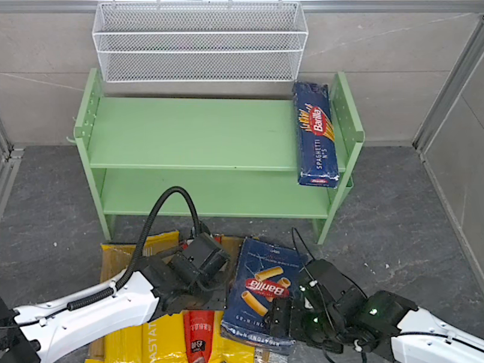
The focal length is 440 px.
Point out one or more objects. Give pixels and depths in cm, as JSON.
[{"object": "white wire mesh basket", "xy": [128, 49], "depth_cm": 95.2}]
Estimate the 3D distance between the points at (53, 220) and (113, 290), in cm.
59.3
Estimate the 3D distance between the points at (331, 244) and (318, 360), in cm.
27.4
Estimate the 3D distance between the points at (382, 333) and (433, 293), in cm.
48.4
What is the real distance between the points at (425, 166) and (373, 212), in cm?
29.5
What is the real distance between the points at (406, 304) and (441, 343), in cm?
7.1
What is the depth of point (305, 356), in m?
0.865
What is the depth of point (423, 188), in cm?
114.2
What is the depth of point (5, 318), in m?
0.457
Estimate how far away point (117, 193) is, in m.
0.973
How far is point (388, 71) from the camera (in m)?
1.082
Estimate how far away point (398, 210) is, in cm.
109.8
